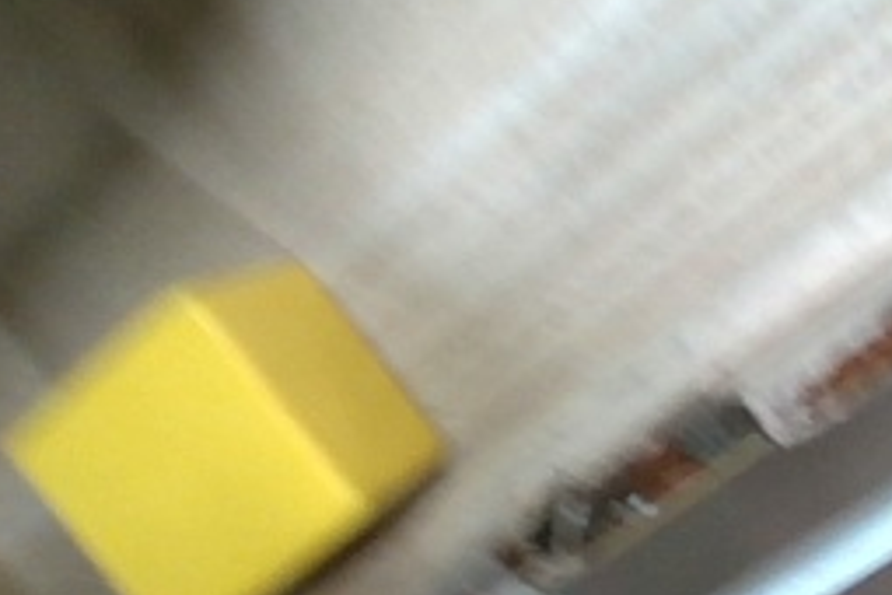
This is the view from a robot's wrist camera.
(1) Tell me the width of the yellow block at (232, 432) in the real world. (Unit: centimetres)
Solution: 6.3
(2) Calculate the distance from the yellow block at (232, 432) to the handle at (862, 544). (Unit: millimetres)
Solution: 110
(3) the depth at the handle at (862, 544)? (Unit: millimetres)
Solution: 237
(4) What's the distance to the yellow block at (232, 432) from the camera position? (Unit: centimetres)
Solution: 22.9
